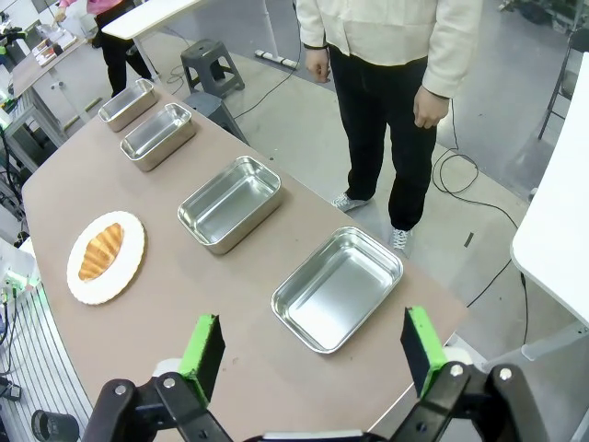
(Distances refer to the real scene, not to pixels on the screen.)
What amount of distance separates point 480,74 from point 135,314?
104.43 inches

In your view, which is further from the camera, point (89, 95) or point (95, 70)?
point (95, 70)

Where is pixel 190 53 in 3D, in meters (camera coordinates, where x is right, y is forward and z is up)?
(-0.714, 1.976, 1.179)

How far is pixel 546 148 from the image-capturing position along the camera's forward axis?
5.371 ft

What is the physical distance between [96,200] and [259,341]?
1.877 ft

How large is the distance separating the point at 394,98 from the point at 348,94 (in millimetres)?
192

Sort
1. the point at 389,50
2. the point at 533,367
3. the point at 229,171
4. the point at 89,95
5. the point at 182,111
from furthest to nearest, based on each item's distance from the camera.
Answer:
the point at 89,95, the point at 533,367, the point at 182,111, the point at 389,50, the point at 229,171

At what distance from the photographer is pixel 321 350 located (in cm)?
47.9

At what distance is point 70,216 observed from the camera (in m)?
0.74

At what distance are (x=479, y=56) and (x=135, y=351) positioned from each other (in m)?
2.96

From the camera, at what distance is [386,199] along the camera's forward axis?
1644 mm

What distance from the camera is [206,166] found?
0.73 metres

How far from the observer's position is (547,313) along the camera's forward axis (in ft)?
3.86

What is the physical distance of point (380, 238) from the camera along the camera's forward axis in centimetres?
154.1

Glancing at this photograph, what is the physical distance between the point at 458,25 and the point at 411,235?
1088 mm

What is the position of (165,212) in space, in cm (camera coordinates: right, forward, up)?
(-28.0, 68.1, 3.3)

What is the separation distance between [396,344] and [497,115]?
2028 millimetres

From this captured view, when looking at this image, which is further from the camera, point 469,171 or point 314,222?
point 469,171

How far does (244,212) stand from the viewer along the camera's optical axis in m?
0.64

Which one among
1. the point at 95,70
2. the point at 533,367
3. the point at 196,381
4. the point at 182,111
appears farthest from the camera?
the point at 95,70

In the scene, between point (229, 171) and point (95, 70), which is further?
point (95, 70)

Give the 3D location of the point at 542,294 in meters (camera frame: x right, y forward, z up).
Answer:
(1.149, 1.226, -0.309)

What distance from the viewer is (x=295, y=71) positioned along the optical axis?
7.820 feet
